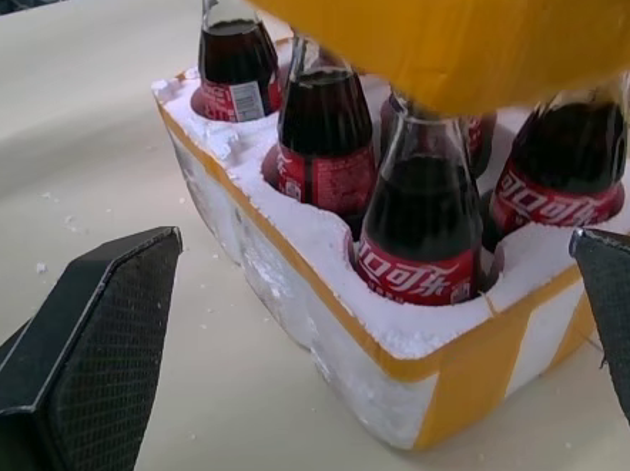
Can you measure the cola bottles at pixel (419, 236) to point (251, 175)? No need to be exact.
Around 4 inches, point to point.
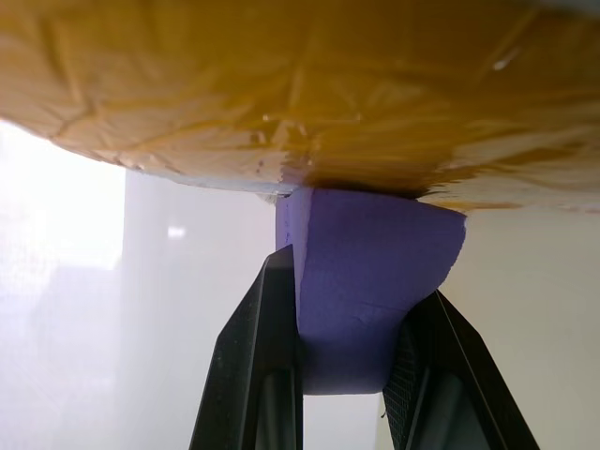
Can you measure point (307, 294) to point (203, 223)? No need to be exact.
Around 18 inches, point to point.
